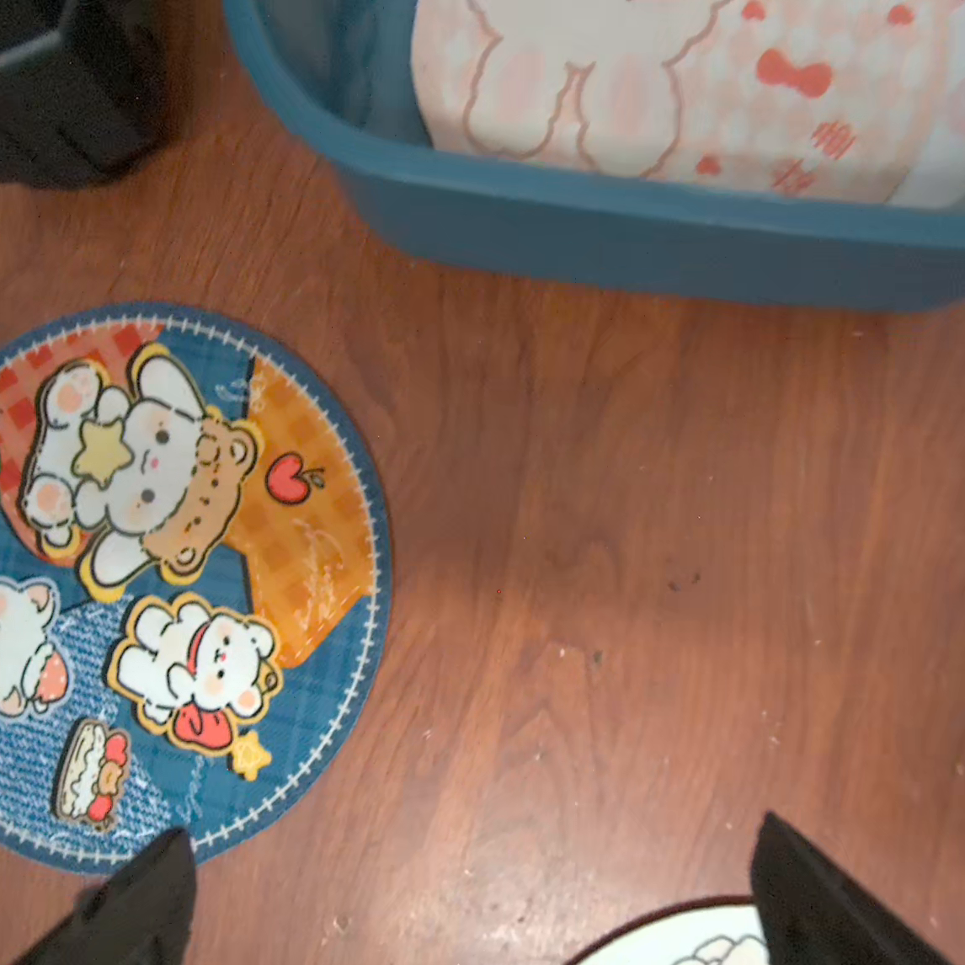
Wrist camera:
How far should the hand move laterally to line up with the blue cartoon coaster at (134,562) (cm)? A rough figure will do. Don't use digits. Left: twelve centimetres.
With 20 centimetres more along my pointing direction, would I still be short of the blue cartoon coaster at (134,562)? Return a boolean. False
